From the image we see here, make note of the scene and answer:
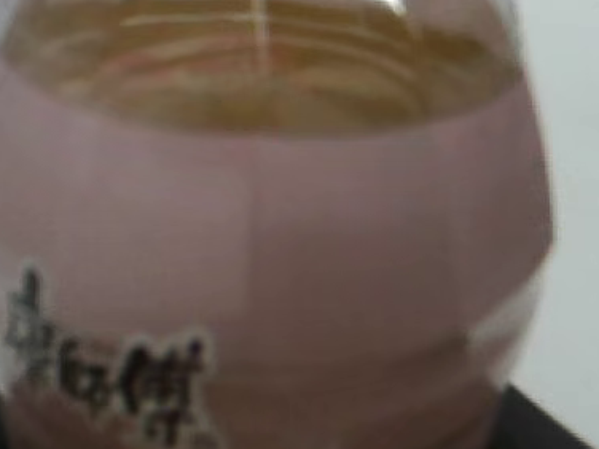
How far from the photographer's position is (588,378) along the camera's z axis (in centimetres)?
26.3

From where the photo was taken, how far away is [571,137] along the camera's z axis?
39.1 centimetres

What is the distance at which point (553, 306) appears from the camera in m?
0.290

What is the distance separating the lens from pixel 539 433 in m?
0.092

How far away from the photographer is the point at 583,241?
323mm

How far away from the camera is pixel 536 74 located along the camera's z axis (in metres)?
0.449

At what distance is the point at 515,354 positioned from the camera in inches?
10.55

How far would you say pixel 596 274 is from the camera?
30.6 cm

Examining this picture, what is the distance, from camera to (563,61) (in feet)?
1.529
